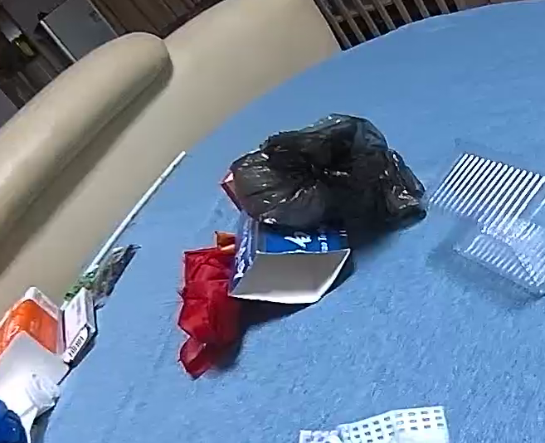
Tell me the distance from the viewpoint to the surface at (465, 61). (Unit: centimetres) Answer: ~48.6 cm.
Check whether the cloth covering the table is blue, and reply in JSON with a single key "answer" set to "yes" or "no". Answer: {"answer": "yes"}
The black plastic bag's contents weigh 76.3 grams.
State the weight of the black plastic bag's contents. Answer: 76.3 grams
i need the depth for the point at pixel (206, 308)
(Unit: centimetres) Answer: ~29.7 cm.
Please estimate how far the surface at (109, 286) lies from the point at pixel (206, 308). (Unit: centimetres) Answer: ~31.8 cm.
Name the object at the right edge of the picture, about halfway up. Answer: It is a clear, ribbed plastic item that looks like a packaging tray.
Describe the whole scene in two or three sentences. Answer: A table covered with a blue cloth holds assorted items, including a crumpled black plastic bag, an open blue and white box, a crumpled red item and clear ribbed plastic pieces. More packaging and a thin white stick lie along the table's left edge. A beige padded seat or sofa is behind the table.
